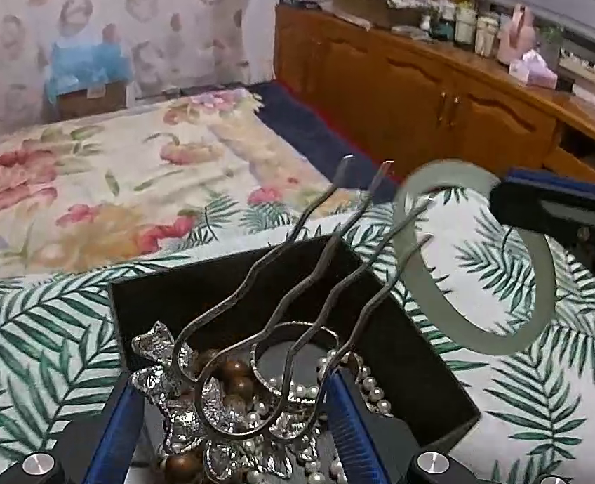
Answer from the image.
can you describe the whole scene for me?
an open black box full of jewelry, including pearl-like beads, brown beads and shiny silver pieces, sits on a white cloth with green leaves, and some wavy metal u-shaped pins are held over it. a pale green ring is held by another gripper on the right. behind are a floral bedspread, a wooden cabinet with bottles and other items on top, and something blue against a patterned wall.
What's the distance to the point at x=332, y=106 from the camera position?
about 192.4 centimetres
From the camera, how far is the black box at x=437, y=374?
about 18.0 centimetres
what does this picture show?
it shows a gripper holding wavy metal pins over a black box of jewelry, with a pale green ring held off to the right.
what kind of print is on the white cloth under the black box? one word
leaves
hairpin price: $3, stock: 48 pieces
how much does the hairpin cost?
the hairpin costs $3.
